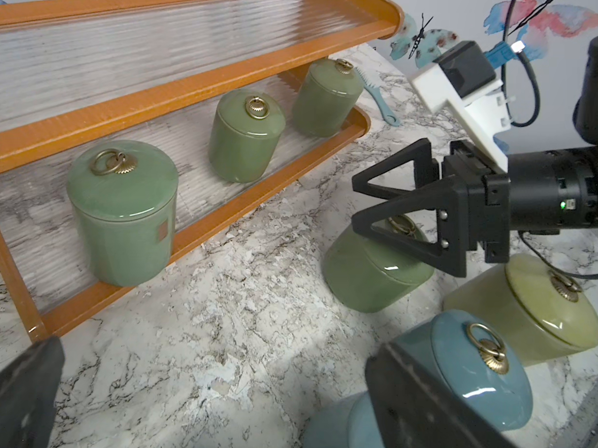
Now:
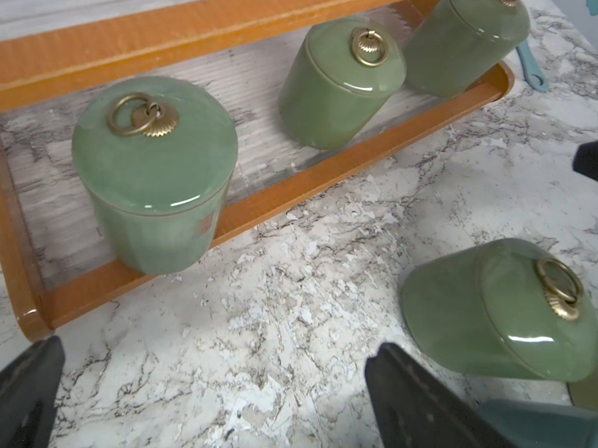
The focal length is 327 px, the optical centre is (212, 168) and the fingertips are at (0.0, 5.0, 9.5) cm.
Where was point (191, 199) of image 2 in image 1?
[150, 209]
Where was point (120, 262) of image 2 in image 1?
[100, 282]
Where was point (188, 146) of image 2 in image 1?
[145, 177]
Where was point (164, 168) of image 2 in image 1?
[130, 191]
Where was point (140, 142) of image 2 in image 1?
[114, 177]
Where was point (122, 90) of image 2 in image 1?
[98, 150]
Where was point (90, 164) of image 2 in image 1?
[82, 196]
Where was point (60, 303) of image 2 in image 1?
[56, 320]
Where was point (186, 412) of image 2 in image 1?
[167, 393]
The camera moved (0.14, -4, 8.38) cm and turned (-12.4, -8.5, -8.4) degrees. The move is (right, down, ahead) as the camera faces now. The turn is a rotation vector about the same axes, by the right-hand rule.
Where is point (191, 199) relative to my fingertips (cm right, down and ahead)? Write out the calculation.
In image 1: (150, 209)
Lens distortion: small
Without the rotation = (150, 209) rotated by (12.4, 8.5, 8.4) degrees = (199, 132)
Disparity in y = 132 − 199 = -67 px
Pixels from centre = 132 − 168 = -36 px
Depth = (focal length × move down − pixels from centre × move ahead) / disparity = (327 × (-4) − (-36) × 8.38) / (-67) = (-1308 − (-301.68)) / (-67) = -1006.32 / (-67) = 15.0 cm
Right of the camera = (x − centre x) × depth / focal length = (191 − 212) × 15.0 / 327 = -1.0 cm
Down from the camera = (y − centre y) × depth / focal length = (199 − 168) × 15.0 / 327 = 1.4 cm
From the fingertips = (right, down, depth) − fingertips = (-1.0, 1.4, 15.0) − (0.0, 5.0, 9.5) = (-1.0, -3.6, 5.5) cm
Is that point where the fingertips would close? no
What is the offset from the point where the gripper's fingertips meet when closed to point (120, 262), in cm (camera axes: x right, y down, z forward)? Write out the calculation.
In image 1: (100, 282)
Lens distortion: small
Without the rotation = (100, 282) rotated by (12.4, 8.5, 8.4) degrees = (147, 192)
Disparity in y = 192 − 262 = -70 px
Pixels from centre = 192 − 168 = 24 px
Depth = (focal length × move down − pixels from centre × move ahead) / disparity = (327 × (-4) − 24 × 8.38) / (-70) = (-1308 − 201.12) / (-70) = -1509.12 / (-70) = 21.6 cm
Right of the camera ≈ -6.1 cm
Down from the camera ≈ 5.8 cm
From the fingertips = (right, down, depth) − fingertips = (-6.1, 5.8, 21.6) − (0.0, 5.0, 9.5) = (-6.1, 0.8, 12.1) cm
Is that point where the fingertips would close? no
